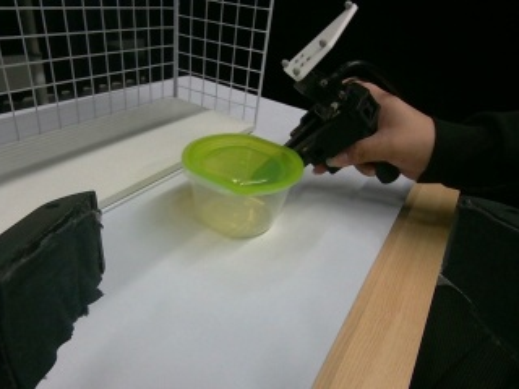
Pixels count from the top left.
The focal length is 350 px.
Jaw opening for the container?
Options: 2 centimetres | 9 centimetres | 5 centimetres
9 centimetres
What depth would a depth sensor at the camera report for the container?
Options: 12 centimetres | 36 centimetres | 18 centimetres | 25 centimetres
36 centimetres
